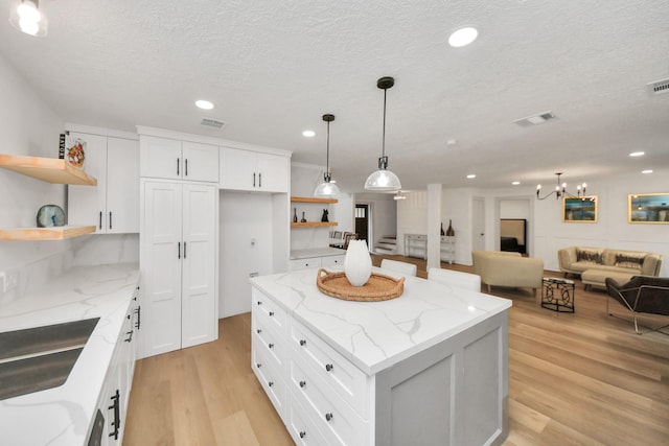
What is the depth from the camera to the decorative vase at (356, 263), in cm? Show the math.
Opposite edges: (357, 239), (357, 286)
Real span across the line of sight ≈ 36.0 cm
Span in the image = 286 − 239 = 47 px
Focal length ≈ 250 px
Depth = focal length × real span / span in the image = 250 × 36.0 / 47 = 191.5 cm
